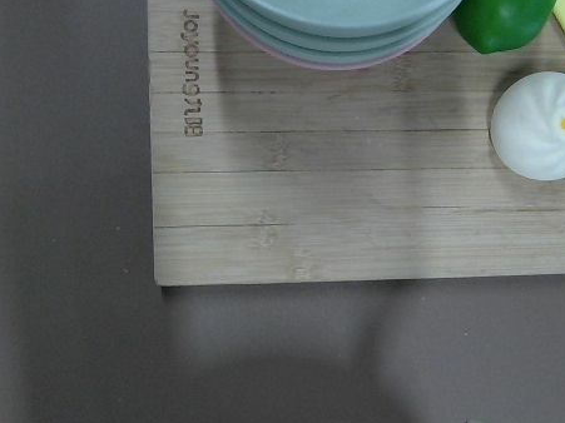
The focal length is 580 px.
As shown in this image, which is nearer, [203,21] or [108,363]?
[203,21]

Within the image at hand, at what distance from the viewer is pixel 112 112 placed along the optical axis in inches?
13.56

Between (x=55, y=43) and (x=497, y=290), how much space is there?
301 millimetres

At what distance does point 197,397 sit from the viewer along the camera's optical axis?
354 mm

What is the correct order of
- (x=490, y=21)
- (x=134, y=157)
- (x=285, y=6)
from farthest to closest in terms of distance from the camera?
(x=134, y=157)
(x=490, y=21)
(x=285, y=6)

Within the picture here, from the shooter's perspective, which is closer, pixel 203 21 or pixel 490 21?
pixel 490 21

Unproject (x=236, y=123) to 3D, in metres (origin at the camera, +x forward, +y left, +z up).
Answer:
(0.328, 0.026, 0.050)

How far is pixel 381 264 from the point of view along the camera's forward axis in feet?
1.092

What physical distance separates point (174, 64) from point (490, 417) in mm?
282

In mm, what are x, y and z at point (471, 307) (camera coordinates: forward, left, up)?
(348, -115, -58)

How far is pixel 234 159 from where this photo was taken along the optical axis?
1.081 ft

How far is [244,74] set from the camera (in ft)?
1.070

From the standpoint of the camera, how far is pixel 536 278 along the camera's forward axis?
346 mm

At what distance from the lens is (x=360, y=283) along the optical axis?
1.142ft

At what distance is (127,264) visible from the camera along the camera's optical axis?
1.147ft

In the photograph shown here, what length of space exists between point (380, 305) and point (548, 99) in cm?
15.1

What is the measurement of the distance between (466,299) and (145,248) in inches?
7.68

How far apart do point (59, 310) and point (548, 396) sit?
0.983ft

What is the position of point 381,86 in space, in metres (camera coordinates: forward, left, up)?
(0.326, -0.056, 0.071)

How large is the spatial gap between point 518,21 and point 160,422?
0.988ft

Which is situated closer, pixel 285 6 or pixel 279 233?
pixel 285 6

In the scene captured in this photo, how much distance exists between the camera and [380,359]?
351 millimetres

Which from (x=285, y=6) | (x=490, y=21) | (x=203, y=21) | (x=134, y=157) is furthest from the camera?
(x=134, y=157)
